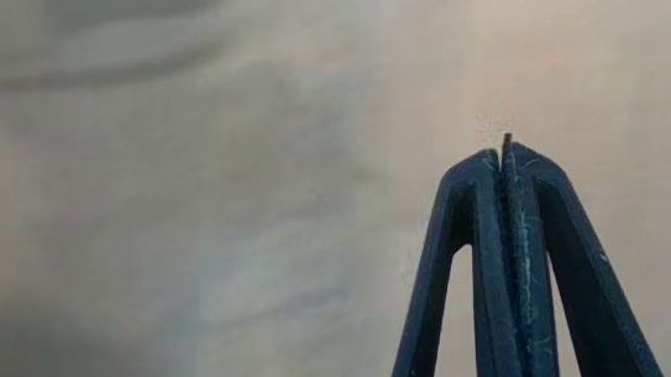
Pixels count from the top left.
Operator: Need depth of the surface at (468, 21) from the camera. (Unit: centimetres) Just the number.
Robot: 35.3
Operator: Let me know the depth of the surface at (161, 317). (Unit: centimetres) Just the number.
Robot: 39.2
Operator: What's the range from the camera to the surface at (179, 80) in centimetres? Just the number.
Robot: 34.1
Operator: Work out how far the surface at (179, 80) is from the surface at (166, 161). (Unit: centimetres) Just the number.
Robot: 3.7
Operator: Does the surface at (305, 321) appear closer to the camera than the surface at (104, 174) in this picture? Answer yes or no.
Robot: No
